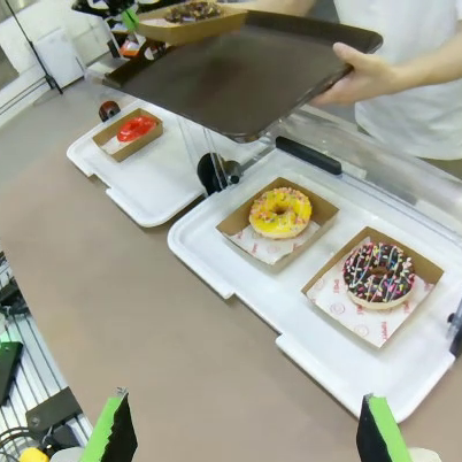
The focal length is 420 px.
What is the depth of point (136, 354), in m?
0.579
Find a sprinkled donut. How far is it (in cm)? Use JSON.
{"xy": [378, 269], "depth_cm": 49.9}
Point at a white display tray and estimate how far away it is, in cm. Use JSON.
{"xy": [401, 372], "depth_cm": 44.8}
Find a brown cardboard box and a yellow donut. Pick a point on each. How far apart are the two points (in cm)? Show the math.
Brown cardboard box: at (100, 138), depth ≈ 93.6 cm
Yellow donut: at (282, 212), depth ≈ 62.2 cm
Offset in the image plane ≈ 45.5 cm
Depth offset = 93.6 - 62.2 = 31.4 cm
Distance = √(offset in the image plane² + depth offset²) = √(45.5² + 31.4²) = 55.3 cm
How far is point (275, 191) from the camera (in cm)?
63.6
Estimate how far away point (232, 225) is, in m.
0.644
